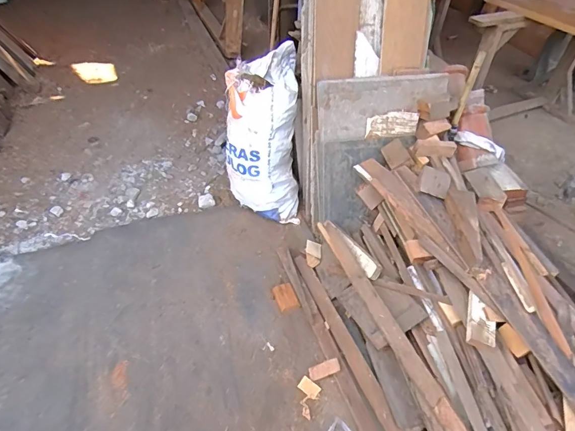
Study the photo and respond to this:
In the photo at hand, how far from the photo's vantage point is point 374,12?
1.58 m

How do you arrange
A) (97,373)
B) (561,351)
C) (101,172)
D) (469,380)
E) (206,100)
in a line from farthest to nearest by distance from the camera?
(206,100) > (101,172) > (97,373) > (469,380) > (561,351)

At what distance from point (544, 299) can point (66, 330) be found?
1.67 metres

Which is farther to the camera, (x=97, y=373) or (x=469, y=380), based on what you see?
(x=97, y=373)

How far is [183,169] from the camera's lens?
7.313 feet

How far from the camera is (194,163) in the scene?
2.29m

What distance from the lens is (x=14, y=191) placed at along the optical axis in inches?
79.19

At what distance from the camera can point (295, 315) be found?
1.58 meters

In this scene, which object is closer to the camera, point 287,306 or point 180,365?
point 180,365

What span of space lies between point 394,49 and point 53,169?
1.83 metres

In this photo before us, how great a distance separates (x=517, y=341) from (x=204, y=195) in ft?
5.07

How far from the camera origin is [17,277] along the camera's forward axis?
5.472ft

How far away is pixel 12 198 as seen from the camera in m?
1.97

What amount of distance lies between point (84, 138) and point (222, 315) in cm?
153.2

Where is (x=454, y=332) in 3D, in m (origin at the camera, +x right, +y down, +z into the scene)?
(0.556, 0.390, 1.294)

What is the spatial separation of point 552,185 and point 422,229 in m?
1.27

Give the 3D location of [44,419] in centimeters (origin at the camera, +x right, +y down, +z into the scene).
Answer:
(-80.8, 67.7, 132.7)

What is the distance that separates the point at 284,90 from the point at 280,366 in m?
1.13

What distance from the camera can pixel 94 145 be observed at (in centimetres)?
230.3

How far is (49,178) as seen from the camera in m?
2.06

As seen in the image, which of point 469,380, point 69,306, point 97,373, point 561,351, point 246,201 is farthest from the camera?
point 246,201

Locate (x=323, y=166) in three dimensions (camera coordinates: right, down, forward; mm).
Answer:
(158, -212, 1665)
